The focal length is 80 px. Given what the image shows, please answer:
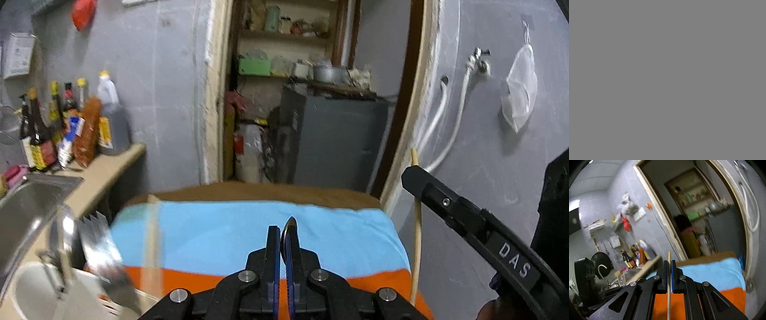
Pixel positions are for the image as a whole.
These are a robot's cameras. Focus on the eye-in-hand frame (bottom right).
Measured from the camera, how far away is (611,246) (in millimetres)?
847

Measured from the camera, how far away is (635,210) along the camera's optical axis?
715mm

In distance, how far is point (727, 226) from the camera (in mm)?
716

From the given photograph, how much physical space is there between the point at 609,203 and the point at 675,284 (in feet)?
5.046

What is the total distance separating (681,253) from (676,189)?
5.636 ft

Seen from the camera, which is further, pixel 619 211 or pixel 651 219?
pixel 619 211

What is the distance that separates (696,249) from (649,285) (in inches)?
63.11

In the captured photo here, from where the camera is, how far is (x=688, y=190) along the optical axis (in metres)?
1.493

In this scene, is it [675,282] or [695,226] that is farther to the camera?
[695,226]

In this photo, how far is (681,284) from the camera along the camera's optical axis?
7.2cm

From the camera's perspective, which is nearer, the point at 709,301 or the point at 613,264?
the point at 709,301

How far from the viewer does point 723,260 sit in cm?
25.3

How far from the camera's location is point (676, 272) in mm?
89

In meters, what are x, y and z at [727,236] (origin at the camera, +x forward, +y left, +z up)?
(0.755, -0.782, 0.088)

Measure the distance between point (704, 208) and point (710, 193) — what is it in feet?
1.414

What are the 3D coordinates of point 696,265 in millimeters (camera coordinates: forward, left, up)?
(336, -135, -107)

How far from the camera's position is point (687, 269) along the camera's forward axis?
341 millimetres
